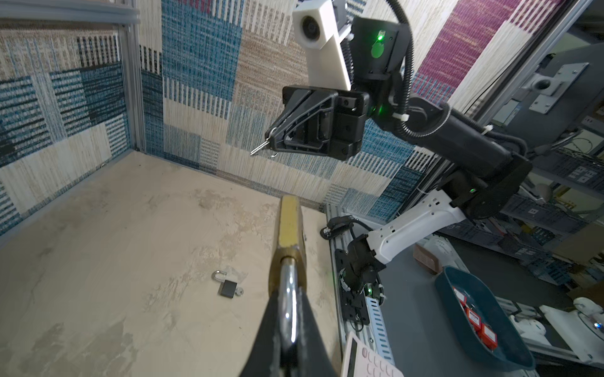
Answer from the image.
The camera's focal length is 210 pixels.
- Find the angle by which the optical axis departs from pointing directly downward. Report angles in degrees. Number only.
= 56
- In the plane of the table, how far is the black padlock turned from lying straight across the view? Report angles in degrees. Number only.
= 21
